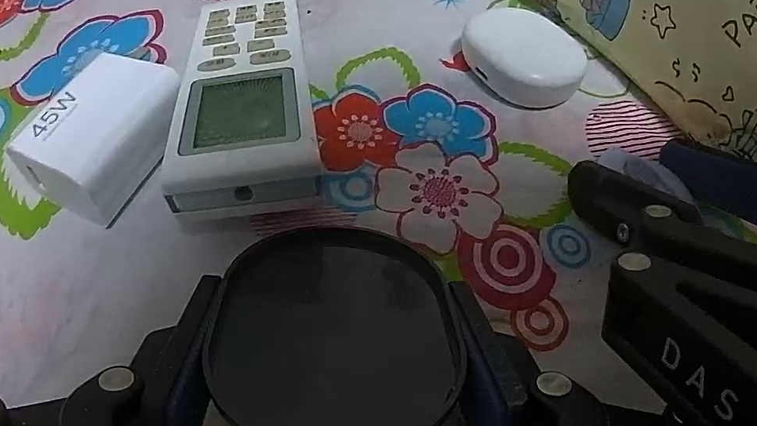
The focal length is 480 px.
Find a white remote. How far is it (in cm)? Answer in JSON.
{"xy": [239, 151], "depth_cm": 13.0}
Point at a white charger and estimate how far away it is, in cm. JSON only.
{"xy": [96, 140], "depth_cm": 14.0}
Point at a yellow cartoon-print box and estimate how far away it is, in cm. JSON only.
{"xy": [718, 34], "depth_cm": 12.8}
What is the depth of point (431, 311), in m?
0.106
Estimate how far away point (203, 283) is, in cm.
11.1
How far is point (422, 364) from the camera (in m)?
0.092
